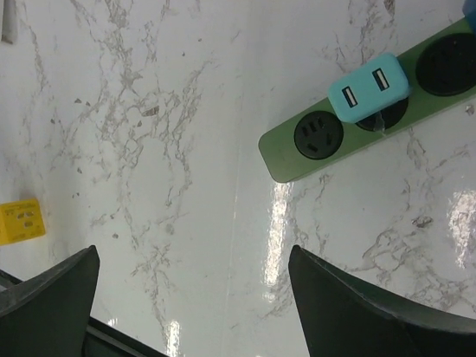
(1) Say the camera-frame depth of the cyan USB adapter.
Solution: 7.7 inches
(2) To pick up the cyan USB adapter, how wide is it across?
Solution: 1.1 inches
